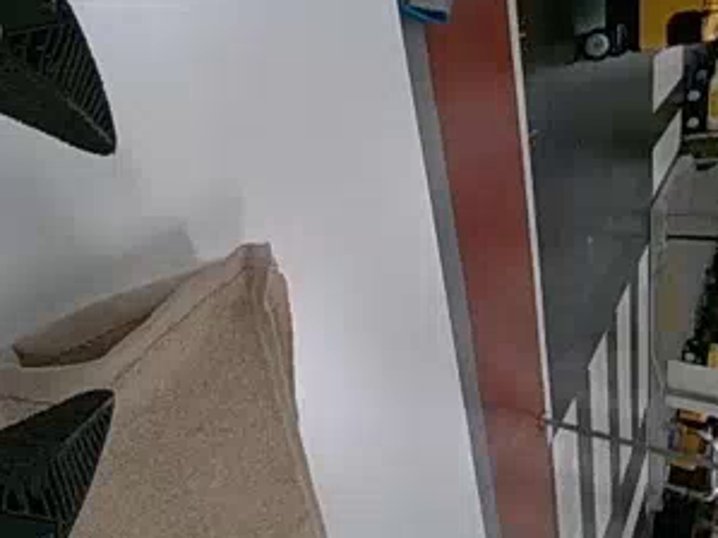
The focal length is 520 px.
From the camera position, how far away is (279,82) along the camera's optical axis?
328 millimetres

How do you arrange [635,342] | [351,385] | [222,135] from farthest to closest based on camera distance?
[635,342], [351,385], [222,135]

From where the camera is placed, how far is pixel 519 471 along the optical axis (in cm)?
325.6

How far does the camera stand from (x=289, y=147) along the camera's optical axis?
0.341 m

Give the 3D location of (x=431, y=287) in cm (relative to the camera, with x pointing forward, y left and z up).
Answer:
(50.0, -6.6, -1.7)

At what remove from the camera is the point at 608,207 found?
4584 mm

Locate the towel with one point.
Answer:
[202,428]

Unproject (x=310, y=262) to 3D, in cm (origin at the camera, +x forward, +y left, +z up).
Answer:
(36.7, 3.5, 0.4)

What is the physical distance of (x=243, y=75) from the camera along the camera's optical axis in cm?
30.6

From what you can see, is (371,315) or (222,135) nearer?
(222,135)

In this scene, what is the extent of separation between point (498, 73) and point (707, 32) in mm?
1595

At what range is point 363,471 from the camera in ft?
1.452

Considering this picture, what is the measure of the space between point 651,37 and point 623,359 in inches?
129.23

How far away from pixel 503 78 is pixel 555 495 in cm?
302.5

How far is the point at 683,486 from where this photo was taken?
8092 millimetres

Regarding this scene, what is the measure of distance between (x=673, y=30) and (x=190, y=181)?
12.647ft

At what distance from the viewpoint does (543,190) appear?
3224 mm

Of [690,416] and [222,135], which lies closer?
[222,135]
